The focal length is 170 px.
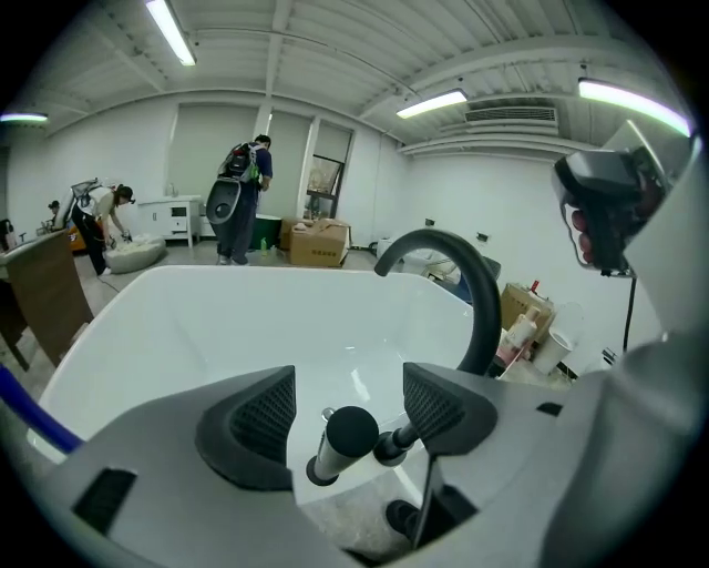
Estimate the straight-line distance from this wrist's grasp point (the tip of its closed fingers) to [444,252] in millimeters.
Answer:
133

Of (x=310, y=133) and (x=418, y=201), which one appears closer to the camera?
(x=310, y=133)

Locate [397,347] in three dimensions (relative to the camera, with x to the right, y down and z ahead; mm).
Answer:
(335, 439, 1102)

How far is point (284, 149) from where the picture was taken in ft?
8.027

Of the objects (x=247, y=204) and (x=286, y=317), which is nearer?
(x=286, y=317)

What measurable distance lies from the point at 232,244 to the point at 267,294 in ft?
4.812

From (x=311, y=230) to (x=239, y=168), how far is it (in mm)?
1266

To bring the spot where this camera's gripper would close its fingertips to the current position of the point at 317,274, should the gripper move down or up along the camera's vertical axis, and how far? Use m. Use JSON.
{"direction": "up", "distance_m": 0.103}

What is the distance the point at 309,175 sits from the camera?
284.6 cm

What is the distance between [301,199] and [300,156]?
82.2cm

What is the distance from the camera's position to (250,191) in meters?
1.439

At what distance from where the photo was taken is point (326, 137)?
8.577ft

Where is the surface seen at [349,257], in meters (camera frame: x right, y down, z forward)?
(0.004, -0.531, 3.203)

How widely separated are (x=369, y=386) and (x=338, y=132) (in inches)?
159.62

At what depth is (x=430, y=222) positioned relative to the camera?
2.982m

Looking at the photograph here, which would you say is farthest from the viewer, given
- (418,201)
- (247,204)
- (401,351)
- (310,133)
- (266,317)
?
(418,201)

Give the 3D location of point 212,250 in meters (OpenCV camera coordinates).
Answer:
(-2.113, -0.541, 2.116)

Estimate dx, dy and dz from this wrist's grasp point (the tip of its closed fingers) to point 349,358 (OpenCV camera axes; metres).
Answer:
(-0.007, 0.390, 0.842)

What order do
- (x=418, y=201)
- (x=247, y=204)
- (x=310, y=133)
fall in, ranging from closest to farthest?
(x=247, y=204), (x=310, y=133), (x=418, y=201)

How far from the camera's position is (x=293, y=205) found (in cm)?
302.5

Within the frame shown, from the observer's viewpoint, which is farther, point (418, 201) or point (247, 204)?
point (418, 201)

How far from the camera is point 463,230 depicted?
2458 mm

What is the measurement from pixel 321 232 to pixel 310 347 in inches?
66.44

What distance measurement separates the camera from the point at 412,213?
3410 mm

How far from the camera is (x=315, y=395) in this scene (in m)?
0.723

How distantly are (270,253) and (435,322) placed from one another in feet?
7.991

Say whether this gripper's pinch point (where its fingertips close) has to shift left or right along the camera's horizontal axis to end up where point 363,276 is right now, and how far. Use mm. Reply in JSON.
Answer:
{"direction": "right", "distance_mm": 68}
